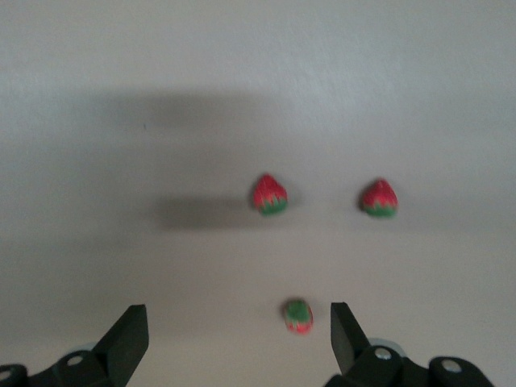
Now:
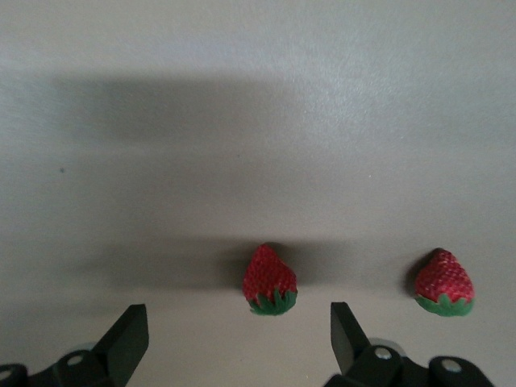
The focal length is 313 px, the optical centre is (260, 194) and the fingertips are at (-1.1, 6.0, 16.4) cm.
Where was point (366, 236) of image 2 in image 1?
[332, 170]
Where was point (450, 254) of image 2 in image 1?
[384, 179]
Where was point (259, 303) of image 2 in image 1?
[264, 207]
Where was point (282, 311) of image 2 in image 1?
[279, 210]
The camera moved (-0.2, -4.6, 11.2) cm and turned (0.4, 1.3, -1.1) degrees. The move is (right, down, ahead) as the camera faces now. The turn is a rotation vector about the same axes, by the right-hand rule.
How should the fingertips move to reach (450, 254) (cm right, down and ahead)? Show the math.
Match in image 1: (384, 179)
Lens distortion: small
Without the rotation = (384, 179) rotated by (-0.4, -1.3, 1.1) degrees = (376, 184)
Disparity in x = 376 − 450 = -74 px
Pixels from centre = 376 − 260 = 116 px
Depth = (focal length × move right − pixels from centre × move ahead) ÷ disparity = (313 × (-0.2) − 116 × 11.2) ÷ (-74) = (-62.6 − 1299.2) ÷ (-74) = -1361.8 ÷ (-74) = 18.4 cm
Right of the camera = (x − centre x) × depth ÷ focal length = (450 − 260) × 18.4 ÷ 313 = 11.2 cm
Down from the camera = (y − centre y) × depth ÷ focal length = (254 − 194) × 18.4 ÷ 313 = 3.5 cm
Offset = (right, down, depth) − fingertips = (11.2, 3.5, 18.4) − (-1.1, 6.0, 16.4) = (12.3, -2.5, 2.0) cm
Would the fingertips close on that exact spot? no
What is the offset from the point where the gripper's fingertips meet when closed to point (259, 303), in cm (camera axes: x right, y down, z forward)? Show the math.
Match in image 1: (264, 207)
Lens distortion: small
Without the rotation = (264, 207) rotated by (-0.4, -1.3, 1.1) degrees = (257, 209)
Disparity in y = 209 − 303 = -94 px
Pixels from centre = 209 − 194 = 15 px
Depth = (focal length × move down − pixels from centre × move ahead) ÷ disparity = (313 × (-4.6) − 15 × 11.2) ÷ (-94) = (-1439.8 − 168) ÷ (-94) = -1607.8 ÷ (-94) = 17.1 cm
Right of the camera = (x − centre x) × depth ÷ focal length = (259 − 260) × 17.1 ÷ 313 = -0.1 cm
Down from the camera = (y − centre y) × depth ÷ focal length = (303 − 194) × 17.1 ÷ 313 = 6.0 cm
Offset = (right, down, depth) − fingertips = (-0.1, 6.0, 17.1) − (-1.1, 6.0, 16.4) = (1.0, 0.0, 0.7) cm
Would the fingertips close on that exact spot? maybe
